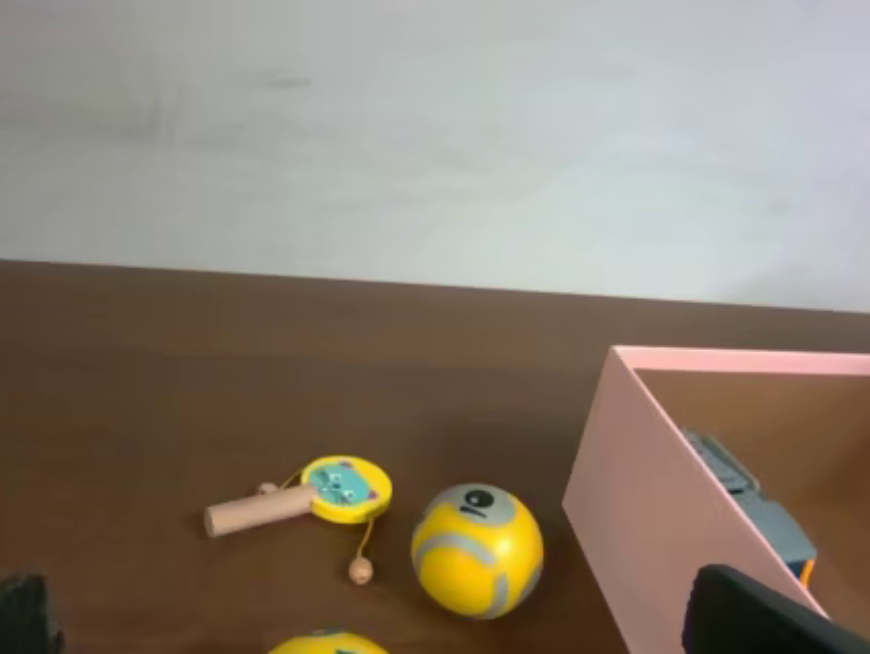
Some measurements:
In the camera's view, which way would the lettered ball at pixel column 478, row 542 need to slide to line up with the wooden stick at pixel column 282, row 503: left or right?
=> Left
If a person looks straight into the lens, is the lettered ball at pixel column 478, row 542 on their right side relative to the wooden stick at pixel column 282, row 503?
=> No
